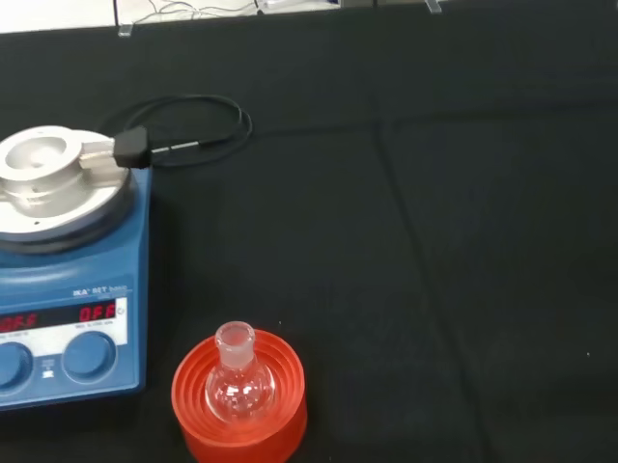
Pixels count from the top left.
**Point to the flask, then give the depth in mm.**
x=238, y=382, 411 mm

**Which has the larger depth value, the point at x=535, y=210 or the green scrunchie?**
Not found.

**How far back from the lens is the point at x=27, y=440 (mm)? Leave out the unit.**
446

